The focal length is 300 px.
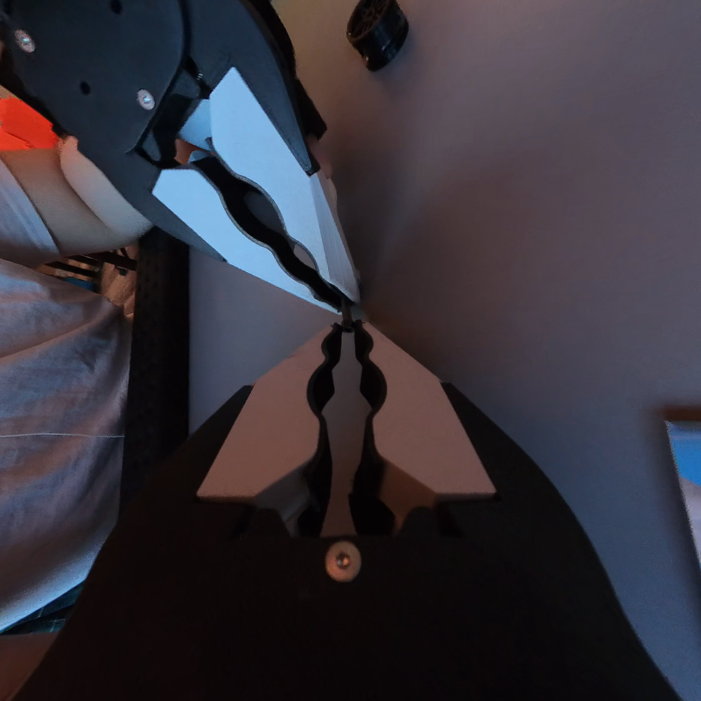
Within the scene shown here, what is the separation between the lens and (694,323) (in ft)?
0.282

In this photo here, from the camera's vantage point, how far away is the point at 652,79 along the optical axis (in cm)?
10.0

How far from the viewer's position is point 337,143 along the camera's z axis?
198mm

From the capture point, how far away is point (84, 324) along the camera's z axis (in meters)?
0.309

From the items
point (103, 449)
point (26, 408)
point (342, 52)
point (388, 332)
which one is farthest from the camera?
point (103, 449)

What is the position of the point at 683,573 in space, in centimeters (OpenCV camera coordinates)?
(8.7, 5.8, 8.0)

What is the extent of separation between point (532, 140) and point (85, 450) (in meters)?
0.397

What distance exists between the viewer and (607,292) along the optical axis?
3.90 inches

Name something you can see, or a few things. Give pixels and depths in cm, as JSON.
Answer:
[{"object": "black wheel", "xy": [379, 38], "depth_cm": 16.8}]

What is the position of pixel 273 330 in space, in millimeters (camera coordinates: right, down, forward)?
(-53, -14, 210)

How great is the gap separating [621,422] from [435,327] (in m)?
0.070

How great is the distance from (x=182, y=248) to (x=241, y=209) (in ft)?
0.744

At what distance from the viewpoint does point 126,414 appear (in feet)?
0.993

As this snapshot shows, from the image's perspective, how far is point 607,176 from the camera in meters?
0.104

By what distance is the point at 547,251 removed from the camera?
4.40 inches

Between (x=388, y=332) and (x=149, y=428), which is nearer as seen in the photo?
(x=388, y=332)

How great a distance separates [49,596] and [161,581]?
0.397 m

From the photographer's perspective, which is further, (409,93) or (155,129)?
(409,93)
